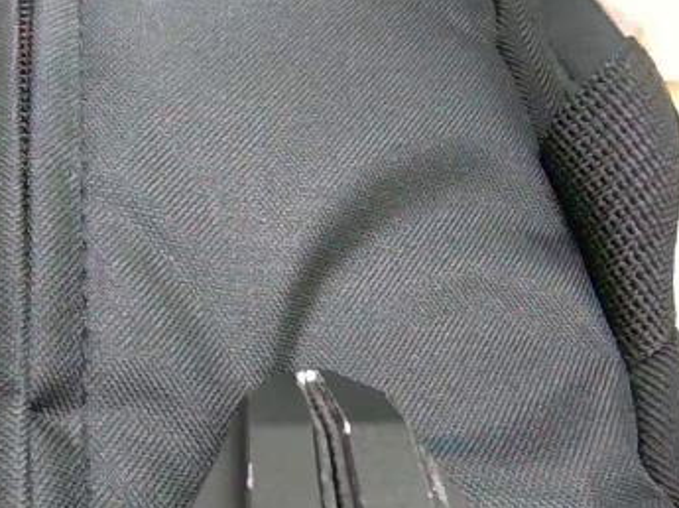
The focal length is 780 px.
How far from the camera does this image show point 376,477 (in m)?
0.070

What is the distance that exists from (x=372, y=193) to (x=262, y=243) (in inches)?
0.84

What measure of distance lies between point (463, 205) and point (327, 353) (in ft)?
0.118

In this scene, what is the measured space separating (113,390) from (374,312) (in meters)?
0.041

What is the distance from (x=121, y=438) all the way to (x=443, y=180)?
6.9 centimetres

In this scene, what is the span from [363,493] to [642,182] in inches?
3.49

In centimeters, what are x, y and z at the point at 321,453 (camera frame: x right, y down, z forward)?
(-0.2, 1.9, 7.2)

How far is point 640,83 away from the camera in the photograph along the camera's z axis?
0.462 feet

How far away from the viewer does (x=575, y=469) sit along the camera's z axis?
110 mm

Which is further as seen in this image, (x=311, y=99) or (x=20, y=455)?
(x=311, y=99)

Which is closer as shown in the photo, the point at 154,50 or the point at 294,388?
the point at 294,388

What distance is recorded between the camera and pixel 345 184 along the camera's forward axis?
0.122 m

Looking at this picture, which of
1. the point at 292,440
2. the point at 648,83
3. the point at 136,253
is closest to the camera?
the point at 292,440

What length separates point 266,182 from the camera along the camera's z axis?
117mm

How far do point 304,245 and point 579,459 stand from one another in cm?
4.9

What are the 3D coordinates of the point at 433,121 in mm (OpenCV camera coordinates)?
(15, -22, 137)

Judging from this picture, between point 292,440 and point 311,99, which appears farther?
point 311,99

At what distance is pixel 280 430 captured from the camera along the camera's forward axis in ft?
0.242

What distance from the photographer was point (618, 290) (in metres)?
0.130

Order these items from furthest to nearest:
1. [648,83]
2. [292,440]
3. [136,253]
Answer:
1. [648,83]
2. [136,253]
3. [292,440]

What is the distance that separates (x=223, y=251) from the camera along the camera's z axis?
107mm

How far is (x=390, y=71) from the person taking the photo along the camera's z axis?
0.142m

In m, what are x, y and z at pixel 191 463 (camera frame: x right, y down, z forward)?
(-0.017, 0.025, 0.088)
